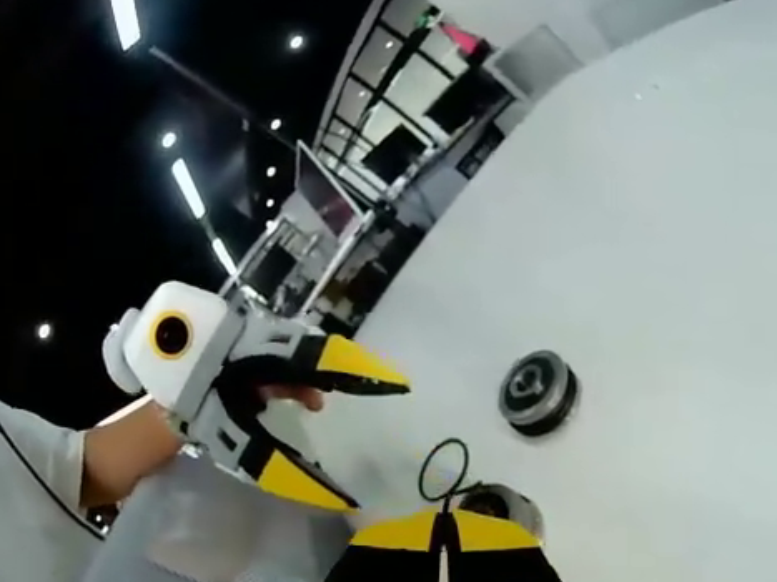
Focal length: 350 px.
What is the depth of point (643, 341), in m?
0.155
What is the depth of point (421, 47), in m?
2.546
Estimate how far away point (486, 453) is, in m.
0.194
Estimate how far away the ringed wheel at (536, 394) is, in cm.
16.9
